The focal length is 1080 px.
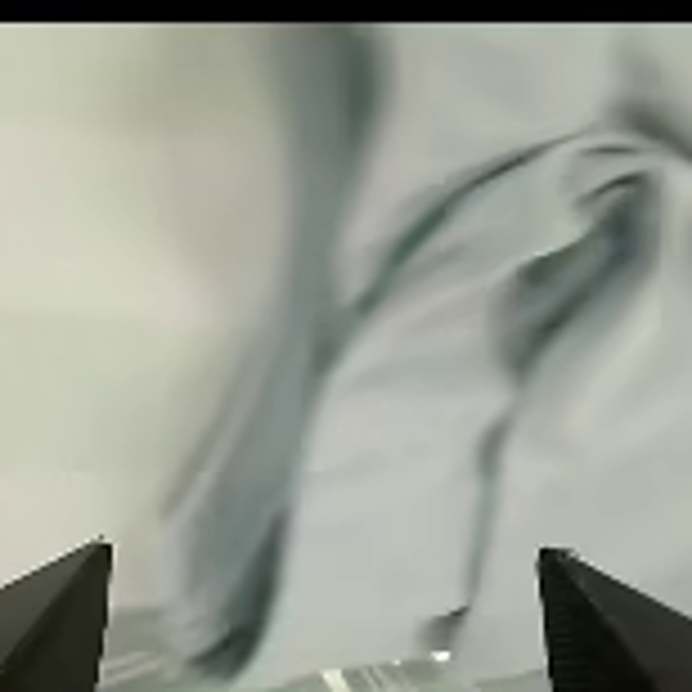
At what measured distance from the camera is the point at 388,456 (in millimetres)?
285

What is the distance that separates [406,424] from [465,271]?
43 millimetres

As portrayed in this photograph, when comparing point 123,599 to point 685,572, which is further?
point 685,572

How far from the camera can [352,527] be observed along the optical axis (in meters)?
0.290

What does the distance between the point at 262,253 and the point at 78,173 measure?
45 mm

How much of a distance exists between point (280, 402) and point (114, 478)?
0.043 meters

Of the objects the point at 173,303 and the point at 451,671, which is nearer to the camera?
the point at 173,303

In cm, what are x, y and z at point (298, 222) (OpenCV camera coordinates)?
(-1.1, -2.8, 24.4)

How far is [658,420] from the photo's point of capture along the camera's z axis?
326 mm

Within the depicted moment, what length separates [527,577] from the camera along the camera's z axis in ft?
1.082

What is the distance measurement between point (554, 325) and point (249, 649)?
0.121m

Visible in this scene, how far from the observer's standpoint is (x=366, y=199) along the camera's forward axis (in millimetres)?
247

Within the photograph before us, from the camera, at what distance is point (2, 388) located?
0.750 feet

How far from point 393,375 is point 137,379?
0.067 m

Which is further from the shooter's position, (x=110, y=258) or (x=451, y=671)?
(x=451, y=671)

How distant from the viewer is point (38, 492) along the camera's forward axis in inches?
9.52

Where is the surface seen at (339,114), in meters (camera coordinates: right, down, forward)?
(-0.001, -0.050, 0.237)

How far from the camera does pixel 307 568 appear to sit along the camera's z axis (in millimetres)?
289

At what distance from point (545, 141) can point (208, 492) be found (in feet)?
0.385

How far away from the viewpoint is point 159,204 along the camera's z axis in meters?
0.228

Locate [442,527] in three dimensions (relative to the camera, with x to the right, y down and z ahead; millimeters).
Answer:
(28, 52, 305)
